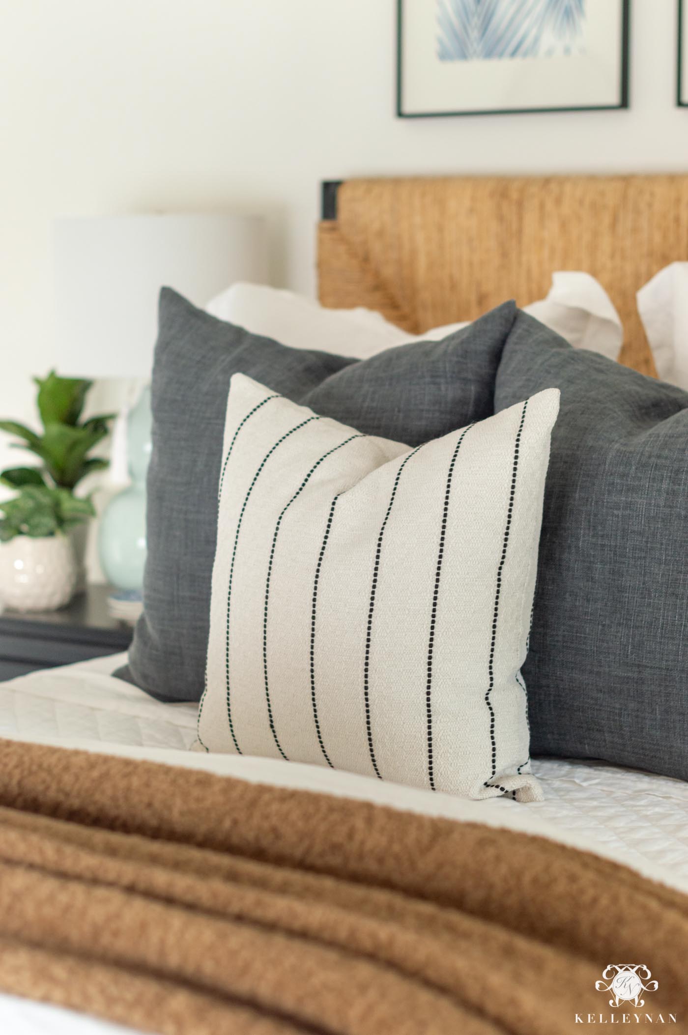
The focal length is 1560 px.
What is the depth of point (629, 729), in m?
1.728
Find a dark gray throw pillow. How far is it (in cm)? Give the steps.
Pixel: (197, 446)
Edges: (116, 673), (513, 303)
Size in the image = √((513 - 116)² + (673 - 303)²) = 543 px
True size ≈ 70.4 cm
Distance = focal length · true size / size in the image = 1560 · 70.4 / 543 = 202.3 cm
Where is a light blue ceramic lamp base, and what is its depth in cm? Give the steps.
Pixel: (129, 507)
Edges: (117, 588), (144, 389)
Size in the image = √((144 - 117)² + (588 - 389)²) = 201 px
True size ≈ 38.9 cm
Distance = focal length · true size / size in the image = 1560 · 38.9 / 201 = 301.9 cm
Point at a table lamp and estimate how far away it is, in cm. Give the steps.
Pixel: (128, 328)
Edges: (115, 601), (155, 216)
Size in the image = √((155 - 115)² + (601 - 216)²) = 387 px
True size ≈ 72.2 cm
Distance = focal length · true size / size in the image = 1560 · 72.2 / 387 = 291.0 cm
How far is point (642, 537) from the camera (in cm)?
171.4
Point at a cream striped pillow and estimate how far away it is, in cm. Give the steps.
Pixel: (378, 594)
Edges: (353, 430), (399, 780)
Size in the image = √((399 - 353)² + (780 - 430)²) = 353 px
True size ≈ 38.3 cm
Distance = focal length · true size / size in the image = 1560 · 38.3 / 353 = 169.3 cm
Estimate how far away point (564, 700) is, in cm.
176.1
